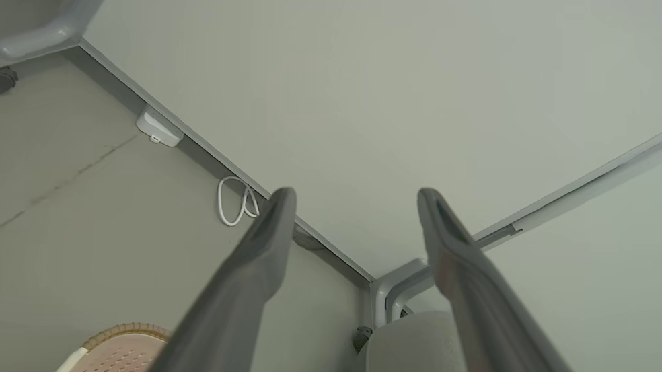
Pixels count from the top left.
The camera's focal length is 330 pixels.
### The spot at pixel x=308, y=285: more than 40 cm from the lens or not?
Yes

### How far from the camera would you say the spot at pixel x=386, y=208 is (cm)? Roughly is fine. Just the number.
83

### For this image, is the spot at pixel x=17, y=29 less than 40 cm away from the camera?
No

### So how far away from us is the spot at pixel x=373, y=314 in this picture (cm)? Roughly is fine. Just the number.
94

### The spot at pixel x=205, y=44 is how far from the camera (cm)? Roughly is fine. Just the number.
66

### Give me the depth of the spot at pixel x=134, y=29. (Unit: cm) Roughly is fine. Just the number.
65

